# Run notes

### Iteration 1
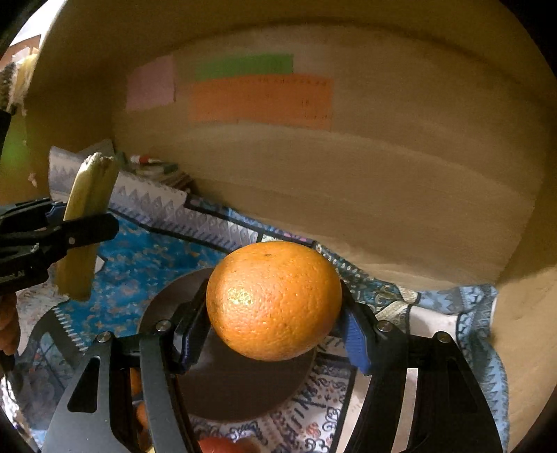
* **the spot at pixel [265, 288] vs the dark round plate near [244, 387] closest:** the spot at pixel [265, 288]
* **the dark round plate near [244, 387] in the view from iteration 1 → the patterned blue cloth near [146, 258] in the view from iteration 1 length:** 231 millimeters

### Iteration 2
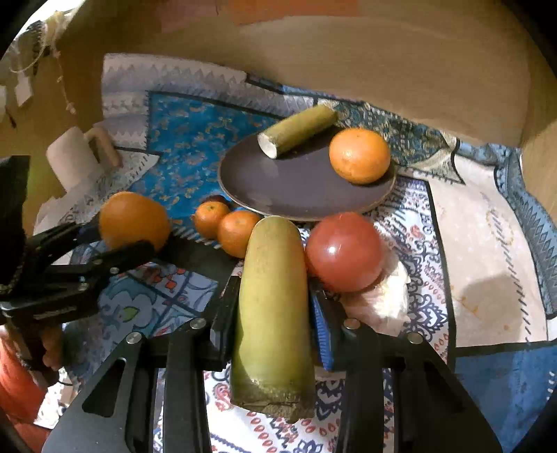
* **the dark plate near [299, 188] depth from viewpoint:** 213 millimeters
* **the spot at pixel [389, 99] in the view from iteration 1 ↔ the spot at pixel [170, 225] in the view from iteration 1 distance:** 308 millimeters
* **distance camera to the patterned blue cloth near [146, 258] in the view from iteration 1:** 287 millimeters
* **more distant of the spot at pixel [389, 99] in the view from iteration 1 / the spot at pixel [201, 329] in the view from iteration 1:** the spot at pixel [389, 99] in the view from iteration 1
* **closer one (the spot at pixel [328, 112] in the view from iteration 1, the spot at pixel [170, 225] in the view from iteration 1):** the spot at pixel [328, 112] in the view from iteration 1
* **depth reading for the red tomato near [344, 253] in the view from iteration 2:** 104 millimeters
